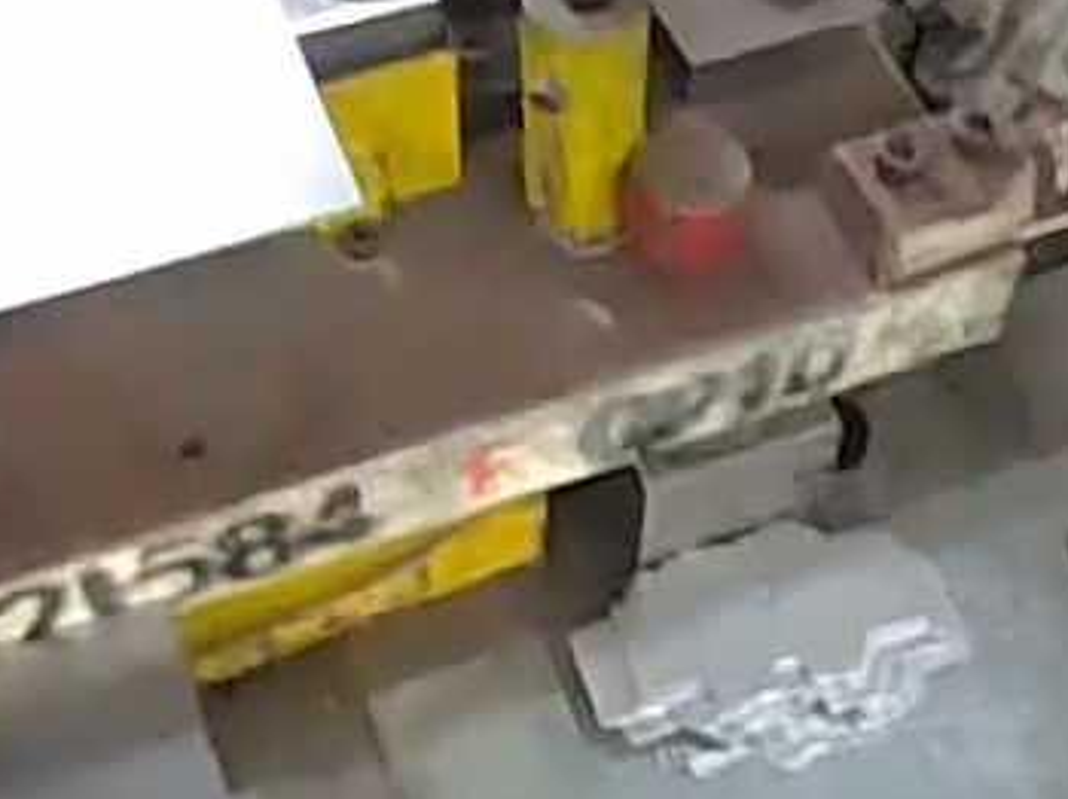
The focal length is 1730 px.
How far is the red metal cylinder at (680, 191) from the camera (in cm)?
57.7
